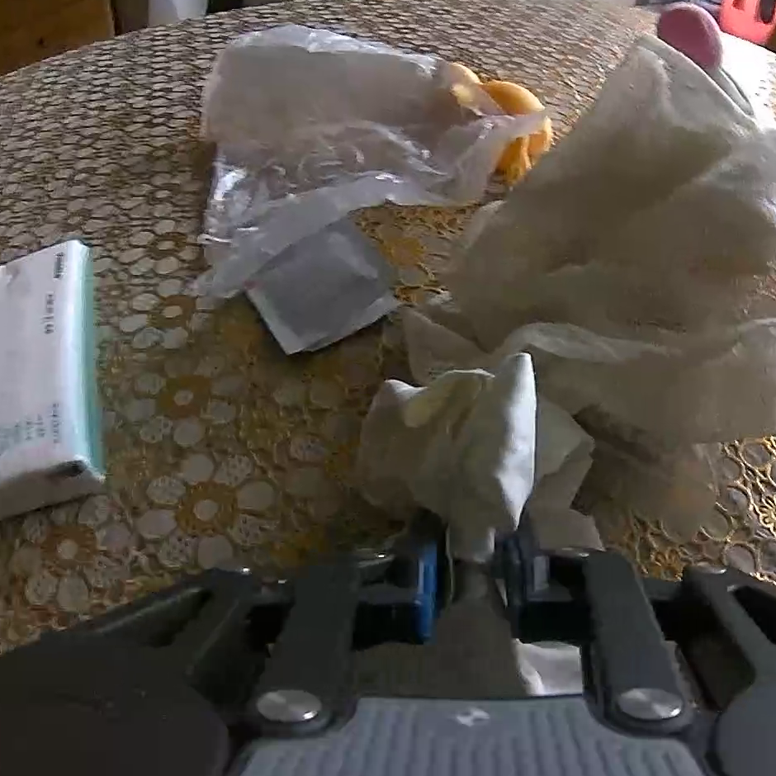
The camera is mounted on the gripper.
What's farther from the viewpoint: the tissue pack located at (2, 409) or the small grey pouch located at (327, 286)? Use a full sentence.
Comparing how far the tissue pack located at (2, 409) and the small grey pouch located at (327, 286) are from the camera, the farther is the small grey pouch.
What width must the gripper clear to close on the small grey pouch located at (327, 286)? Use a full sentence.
In reality, the small grey pouch located at (327, 286) is 5cm wide.
